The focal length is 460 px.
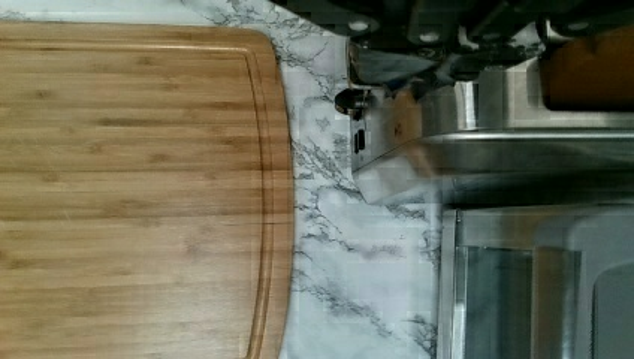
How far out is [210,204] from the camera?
373 mm

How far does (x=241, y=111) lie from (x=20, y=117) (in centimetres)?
16.9

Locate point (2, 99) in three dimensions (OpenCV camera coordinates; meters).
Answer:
(-0.250, -0.059, 0.359)

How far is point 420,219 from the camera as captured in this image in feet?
1.365

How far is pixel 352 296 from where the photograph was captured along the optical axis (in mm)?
399

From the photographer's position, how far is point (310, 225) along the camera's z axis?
40.1 cm

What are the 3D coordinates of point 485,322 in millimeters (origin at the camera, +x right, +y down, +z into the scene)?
(125, 115, 360)

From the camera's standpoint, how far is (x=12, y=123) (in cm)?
35.8

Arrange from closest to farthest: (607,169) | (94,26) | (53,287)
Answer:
(607,169), (53,287), (94,26)

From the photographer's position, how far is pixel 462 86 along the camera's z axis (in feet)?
0.810

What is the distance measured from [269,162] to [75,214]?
155 millimetres

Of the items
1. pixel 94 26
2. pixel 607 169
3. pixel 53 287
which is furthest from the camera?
pixel 94 26

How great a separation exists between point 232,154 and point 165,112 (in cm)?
6.4

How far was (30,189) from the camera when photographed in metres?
0.354

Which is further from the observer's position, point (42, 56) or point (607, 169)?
point (42, 56)

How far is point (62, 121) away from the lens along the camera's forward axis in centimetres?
36.4

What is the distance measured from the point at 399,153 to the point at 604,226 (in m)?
0.115

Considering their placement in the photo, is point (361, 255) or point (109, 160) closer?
point (109, 160)

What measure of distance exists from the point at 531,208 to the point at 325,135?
0.191m

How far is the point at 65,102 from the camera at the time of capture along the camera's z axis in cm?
36.6

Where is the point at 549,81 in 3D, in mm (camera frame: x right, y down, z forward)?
(125, -52, 258)

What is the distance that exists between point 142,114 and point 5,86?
0.347 feet

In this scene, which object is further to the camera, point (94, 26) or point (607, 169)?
point (94, 26)
